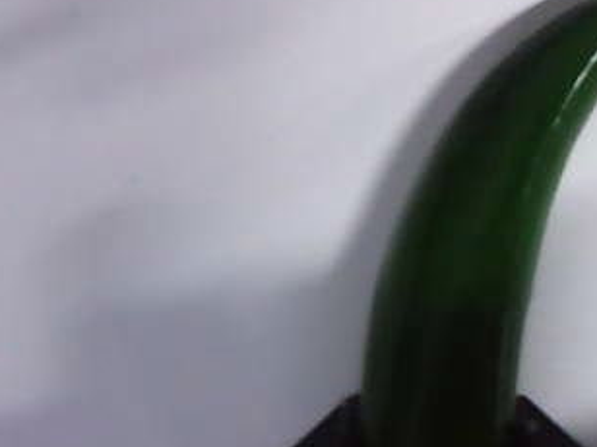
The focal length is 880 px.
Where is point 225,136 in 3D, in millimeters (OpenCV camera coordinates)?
(-12, -14, 148)

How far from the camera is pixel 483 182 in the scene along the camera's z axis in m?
0.128

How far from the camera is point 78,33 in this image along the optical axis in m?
0.149

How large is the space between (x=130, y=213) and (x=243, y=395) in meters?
0.034

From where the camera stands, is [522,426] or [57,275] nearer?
[522,426]

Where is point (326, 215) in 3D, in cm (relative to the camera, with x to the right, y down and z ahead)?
(0.5, -0.1, 14.8)

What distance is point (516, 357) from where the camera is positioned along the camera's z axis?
0.127 metres

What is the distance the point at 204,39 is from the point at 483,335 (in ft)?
0.221

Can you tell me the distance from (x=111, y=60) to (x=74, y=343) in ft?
0.149

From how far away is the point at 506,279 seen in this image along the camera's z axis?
0.126m

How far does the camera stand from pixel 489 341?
0.122 m

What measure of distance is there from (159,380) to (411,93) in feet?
0.206

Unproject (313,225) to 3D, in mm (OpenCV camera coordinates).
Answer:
(2, 0, 148)

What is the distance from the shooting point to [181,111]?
149 mm

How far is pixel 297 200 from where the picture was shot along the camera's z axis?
0.148 m

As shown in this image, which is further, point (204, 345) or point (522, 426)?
point (204, 345)

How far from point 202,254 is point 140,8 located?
0.135ft

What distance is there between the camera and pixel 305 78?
0.149 meters

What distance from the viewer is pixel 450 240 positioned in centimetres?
12.6

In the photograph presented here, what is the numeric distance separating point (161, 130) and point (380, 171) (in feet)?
0.118

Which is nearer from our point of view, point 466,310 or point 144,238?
point 466,310
